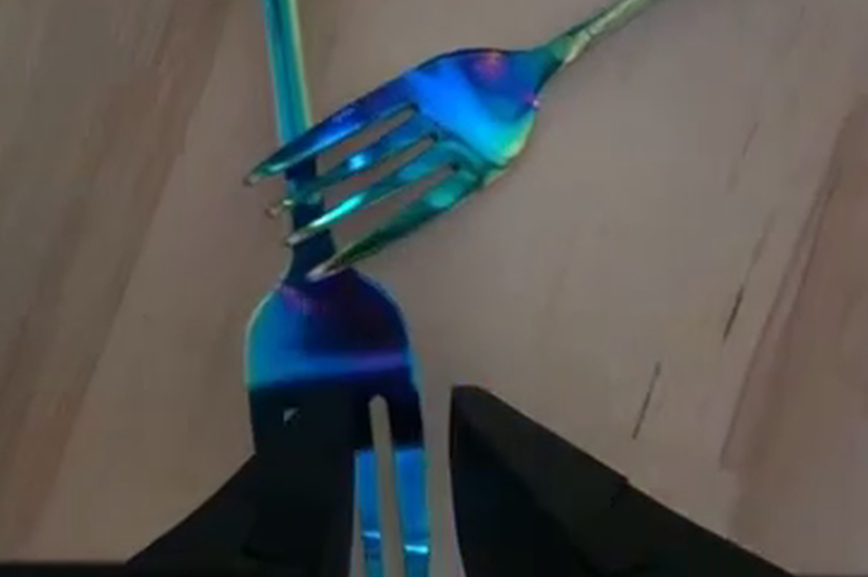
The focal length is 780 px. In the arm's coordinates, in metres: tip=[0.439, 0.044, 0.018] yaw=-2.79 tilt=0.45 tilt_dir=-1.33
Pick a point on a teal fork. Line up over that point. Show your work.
Teal fork: at (455, 109)
Where the gripper would land: (404, 421)
Gap right in the picture ≈ 0.008 m
Gap up in the picture ≈ 0.051 m
Picture right, in the arm's axes = (cos(yaw), sin(yaw)) = (cos(-2.79), sin(-2.79)) = (-0.939, -0.344)
Picture up, in the arm's axes = (-sin(yaw), cos(yaw)) = (0.344, -0.939)
Move = gap right × picture right + gap up × picture up = 0.008 × (-0.939, -0.344) + 0.051 × (0.344, -0.939) = (0.010, -0.051) m
Target = tip + move = (0.439, 0.044) + (0.010, -0.051) = (0.449, -0.007) m
Length of the move = √(0.010² + (-0.051)²) = 0.052 m
Lined up already (within 0.02 m)? 0.052 ≥ 0.02, so no
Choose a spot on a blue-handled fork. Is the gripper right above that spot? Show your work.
Blue-handled fork: at (328, 344)
Where the gripper would land: (404, 421)
Gap right in the picture ≈ -0.013 m
Gap up in the picture ≈ 0.012 m
Picture right, in the arm's axes = (cos(yaw), sin(yaw)) = (cos(-2.79), sin(-2.79)) = (-0.939, -0.344)
Picture up, in the arm's axes = (-sin(yaw), cos(yaw)) = (0.344, -0.939)
Move = gap right × picture right + gap up × picture up = -0.013 × (-0.939, -0.344) + 0.012 × (0.344, -0.939) = (0.016, -0.007) m
Target = tip + move = (0.439, 0.044) + (0.016, -0.007) = (0.455, 0.037) m
Length of the move = √(0.016² + (-0.007)²) = 0.017 m
Lined up (within 0.02 m)? 0.017 < 0.02, so yes
